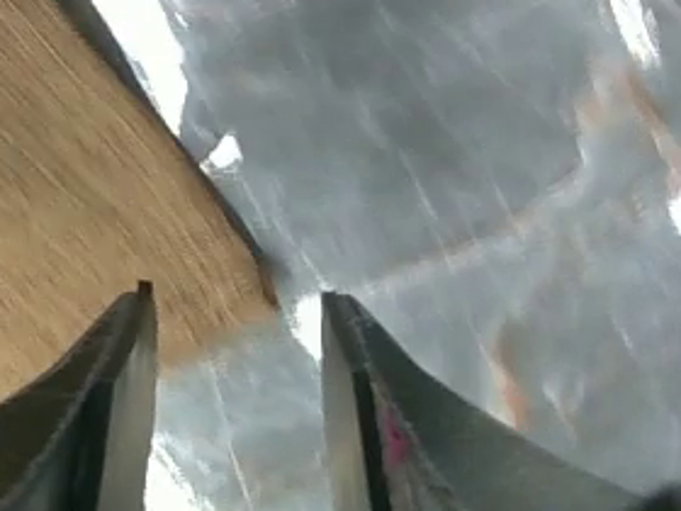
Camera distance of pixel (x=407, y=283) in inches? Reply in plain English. It's about 7.0 in away.
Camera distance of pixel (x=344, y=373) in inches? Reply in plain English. It's about 4.4 in away.
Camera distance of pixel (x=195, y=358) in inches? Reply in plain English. It's about 7.6 in away.
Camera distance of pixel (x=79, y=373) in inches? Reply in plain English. It's about 4.1 in away.
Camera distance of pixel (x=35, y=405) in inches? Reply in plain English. It's about 3.8 in away.
